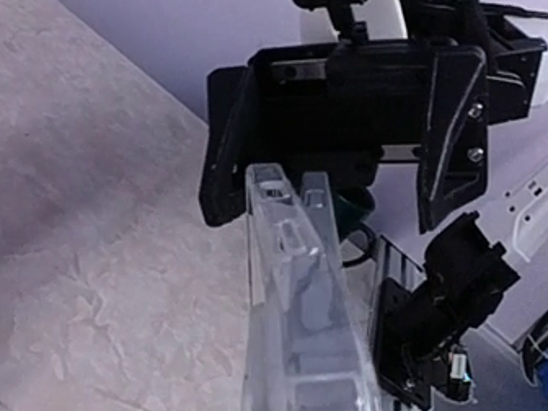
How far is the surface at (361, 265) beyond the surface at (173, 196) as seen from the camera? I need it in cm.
Just about 14.9 cm.

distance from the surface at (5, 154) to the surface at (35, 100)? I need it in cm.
About 9.9 cm, straight-line.

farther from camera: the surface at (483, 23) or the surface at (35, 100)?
I think the surface at (35, 100).

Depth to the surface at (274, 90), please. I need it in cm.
27.1 cm or so.

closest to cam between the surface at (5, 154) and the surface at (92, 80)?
the surface at (5, 154)

